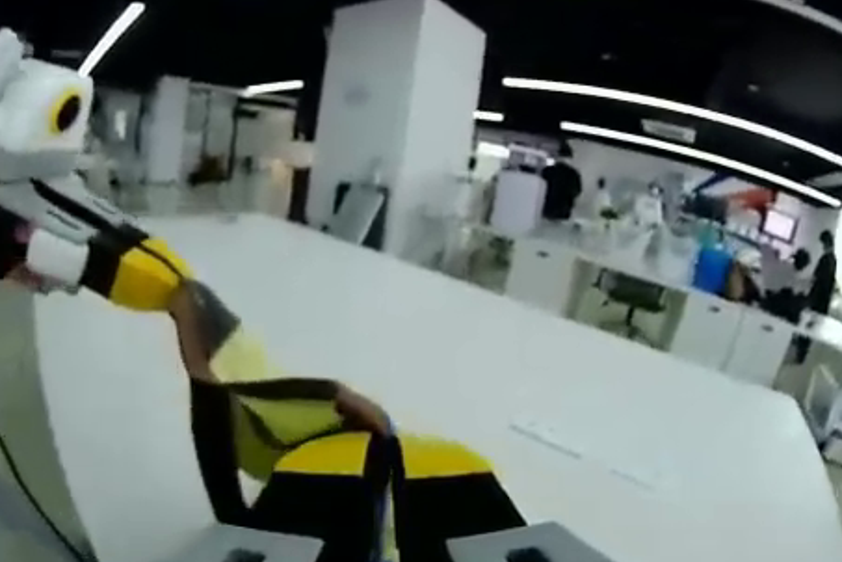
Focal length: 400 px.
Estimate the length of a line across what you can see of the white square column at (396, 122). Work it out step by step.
Physical size ≈ 142.2 cm
Opposite edges: (320, 112), (473, 133)
Size in pixels = sqrt((473 - 320)^2 + (133 - 112)^2) = 154 px
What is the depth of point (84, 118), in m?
0.175
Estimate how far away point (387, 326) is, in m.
0.894
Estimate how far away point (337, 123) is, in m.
3.343
